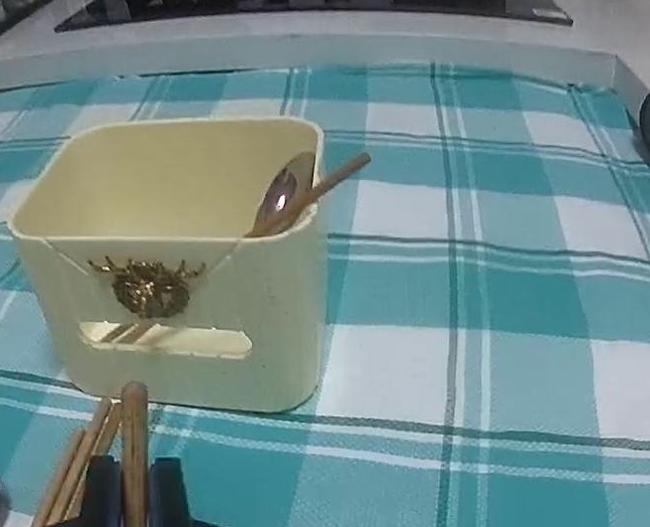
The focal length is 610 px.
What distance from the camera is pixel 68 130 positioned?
0.652 meters

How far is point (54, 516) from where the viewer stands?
27.6 centimetres

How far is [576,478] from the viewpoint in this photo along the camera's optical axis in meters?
0.307

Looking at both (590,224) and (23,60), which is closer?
(590,224)

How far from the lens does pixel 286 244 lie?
0.898 ft

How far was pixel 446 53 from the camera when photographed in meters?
0.700

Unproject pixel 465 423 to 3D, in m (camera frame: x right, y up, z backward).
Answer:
(0.084, -0.088, -0.339)

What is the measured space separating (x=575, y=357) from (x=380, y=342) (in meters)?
0.133

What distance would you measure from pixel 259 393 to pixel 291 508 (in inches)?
2.66

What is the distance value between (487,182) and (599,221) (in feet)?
0.353

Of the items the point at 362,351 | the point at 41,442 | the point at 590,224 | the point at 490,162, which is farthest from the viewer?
the point at 490,162

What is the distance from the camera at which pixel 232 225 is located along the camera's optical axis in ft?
1.336

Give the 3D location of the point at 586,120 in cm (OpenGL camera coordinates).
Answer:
(30.8, 16.0, -64.2)

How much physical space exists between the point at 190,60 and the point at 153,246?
1.751 feet

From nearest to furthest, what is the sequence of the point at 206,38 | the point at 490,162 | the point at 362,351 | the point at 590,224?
the point at 362,351 < the point at 590,224 < the point at 490,162 < the point at 206,38

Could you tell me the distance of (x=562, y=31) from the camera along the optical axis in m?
0.725

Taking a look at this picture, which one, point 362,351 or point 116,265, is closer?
point 116,265

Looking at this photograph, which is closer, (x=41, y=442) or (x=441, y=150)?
(x=41, y=442)

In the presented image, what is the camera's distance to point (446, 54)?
0.702m

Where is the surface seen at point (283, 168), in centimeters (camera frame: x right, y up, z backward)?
(-2.4, 5.8, -37.2)

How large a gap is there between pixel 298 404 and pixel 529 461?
0.139 metres

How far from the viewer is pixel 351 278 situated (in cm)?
43.6
